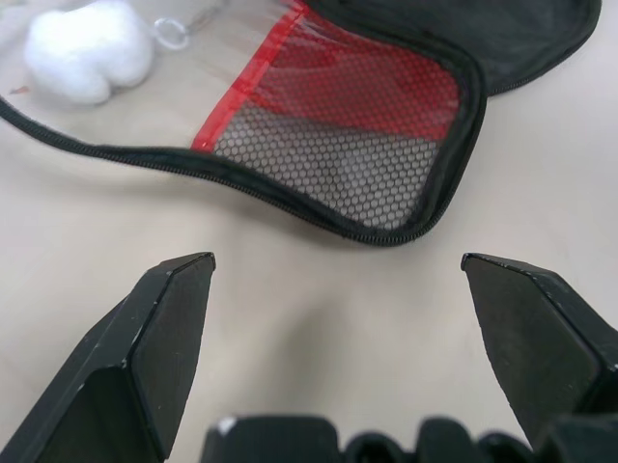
[request] Depth ordering question: the case located at (387, 163) in front of the surface at (268, 57) relative to the camera? Reply YES or NO.
[reply] YES
[request] How far back from the lens is the surface at (382, 14)?
[reply] It's about 200 millimetres away.
[request] Which one is more distant from the lens: the surface at (563, 378) or the surface at (392, 241)?
[reply] It's the surface at (392, 241).
[request] Report the depth value at the surface at (364, 118).
[reply] It's roughly 177 millimetres from the lens.
[request] Which has the larger depth value, the surface at (379, 170) or the surface at (259, 99)?
[reply] The surface at (259, 99) is further.
